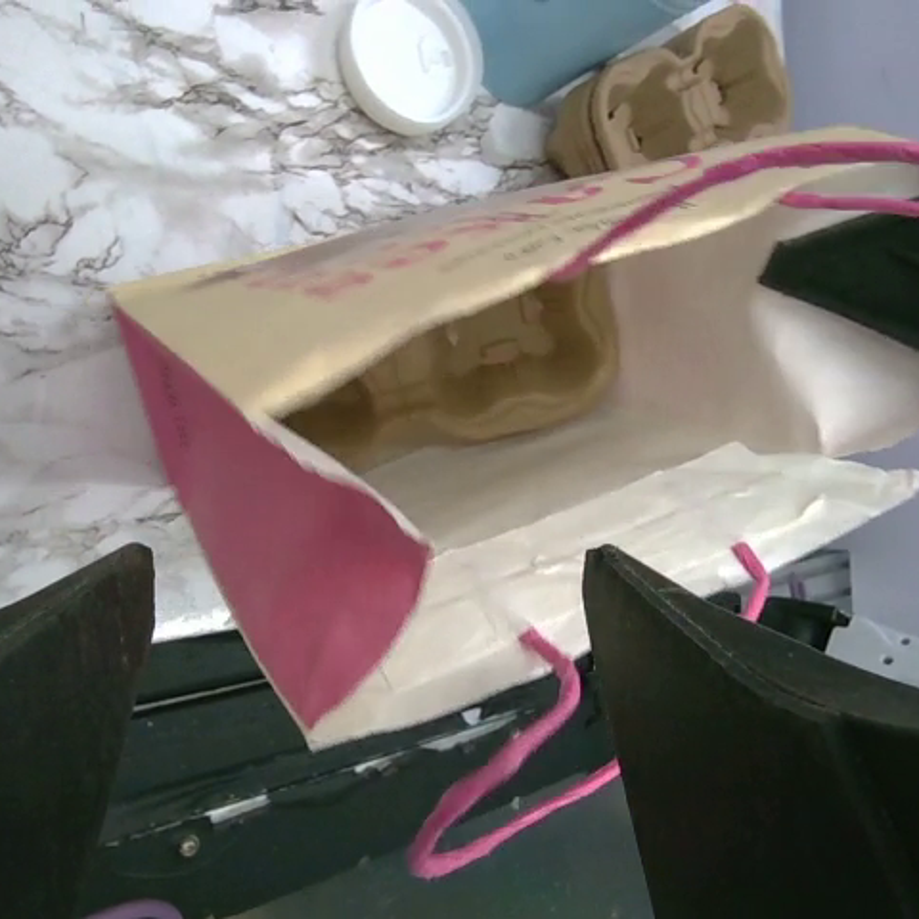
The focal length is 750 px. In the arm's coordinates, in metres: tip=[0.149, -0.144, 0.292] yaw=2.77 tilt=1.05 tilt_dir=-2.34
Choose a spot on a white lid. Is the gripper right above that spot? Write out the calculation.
White lid: at (410, 52)
Going straight down, the gripper lands at: (78, 529)
Error right in the image ≈ 0.186 m
Error up in the image ≈ 0.303 m
Image right, in the arm's axes = (cos(yaw), sin(yaw)) = (cos(2.77), sin(2.77)) = (-0.932, 0.363)
Image up, in the arm's axes = (-sin(yaw), cos(yaw)) = (-0.363, -0.932)
Move = error right · image right + error up · image up = 0.186 · (-0.932, 0.363) + 0.303 · (-0.363, -0.932) = (-0.283, -0.215) m
Goal = tip + move = (0.149, -0.144) + (-0.283, -0.215) = (-0.134, -0.359) m
Length of the move = √((-0.283)² + (-0.215)²) = 0.355 m
Lined up (within 0.02 m)? 0.355 ≥ 0.02, so no
